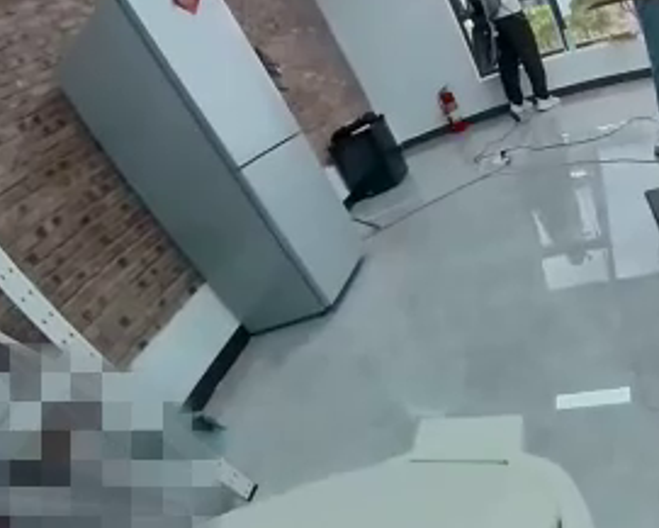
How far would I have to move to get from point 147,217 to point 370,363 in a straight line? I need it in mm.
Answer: 1208
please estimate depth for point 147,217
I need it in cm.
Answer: 165.3
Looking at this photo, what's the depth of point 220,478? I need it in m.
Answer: 0.851
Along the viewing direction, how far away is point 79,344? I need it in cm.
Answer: 70.5
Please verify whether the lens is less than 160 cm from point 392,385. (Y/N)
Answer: Y
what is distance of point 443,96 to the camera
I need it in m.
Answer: 3.444
